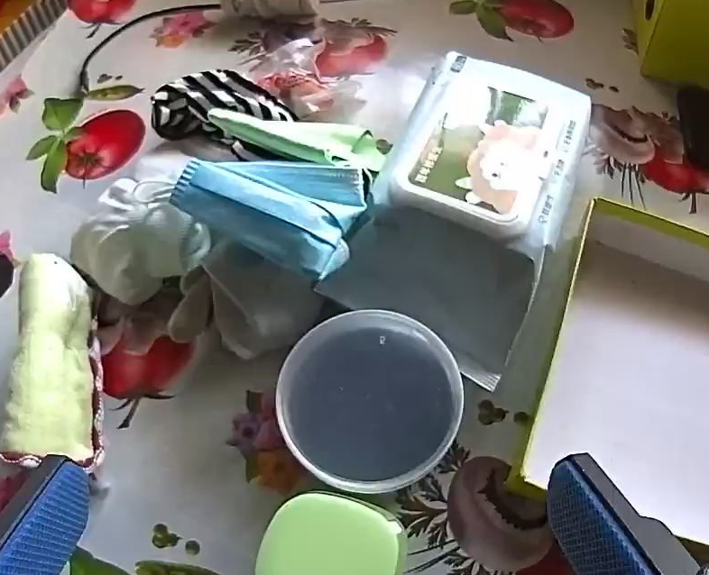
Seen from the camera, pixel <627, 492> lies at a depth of 23 cm.
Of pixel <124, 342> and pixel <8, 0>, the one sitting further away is pixel <8, 0>.
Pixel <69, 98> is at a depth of 39 cm.
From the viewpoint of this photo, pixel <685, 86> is 35 cm away.
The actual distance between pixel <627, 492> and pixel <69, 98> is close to 47 cm.
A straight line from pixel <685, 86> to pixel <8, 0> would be 70 cm long.
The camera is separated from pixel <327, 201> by 23 cm.
